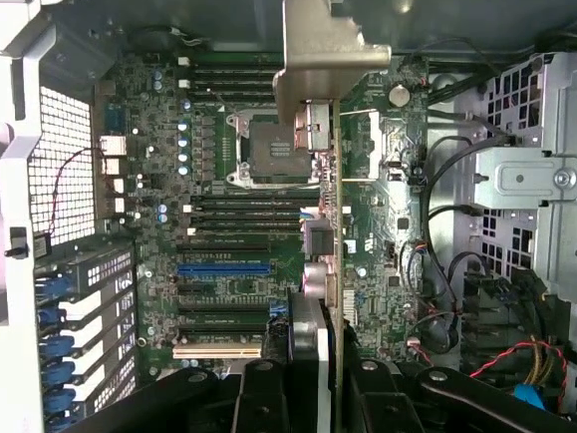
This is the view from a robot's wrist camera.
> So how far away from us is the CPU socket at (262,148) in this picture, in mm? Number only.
375
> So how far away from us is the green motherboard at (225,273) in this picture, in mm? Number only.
387
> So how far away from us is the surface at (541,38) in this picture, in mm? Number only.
326
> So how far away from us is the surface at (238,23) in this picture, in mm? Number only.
303
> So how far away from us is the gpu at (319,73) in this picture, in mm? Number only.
99
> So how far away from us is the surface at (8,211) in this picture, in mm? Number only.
231
